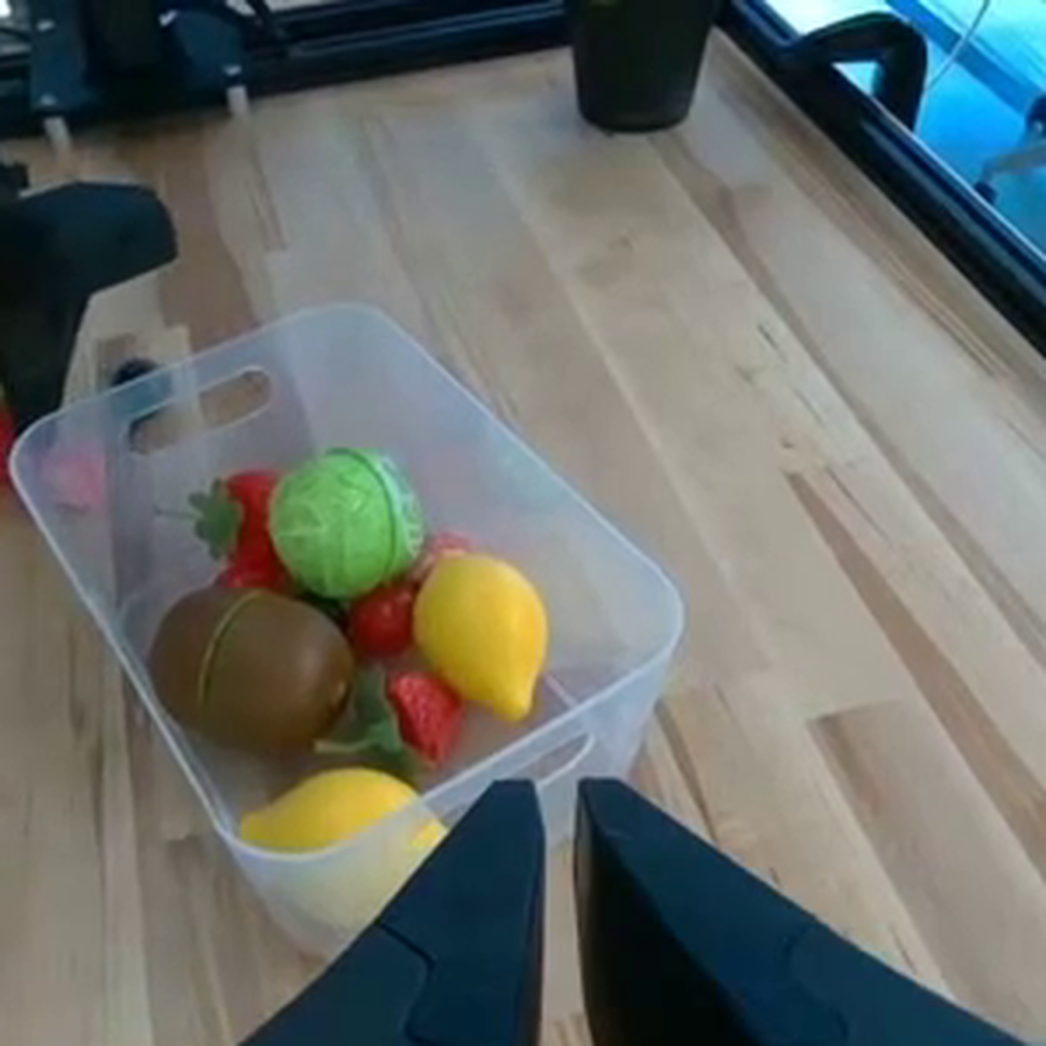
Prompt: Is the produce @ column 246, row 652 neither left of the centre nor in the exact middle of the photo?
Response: No.

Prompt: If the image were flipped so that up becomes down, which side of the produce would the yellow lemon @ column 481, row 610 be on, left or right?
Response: Right.

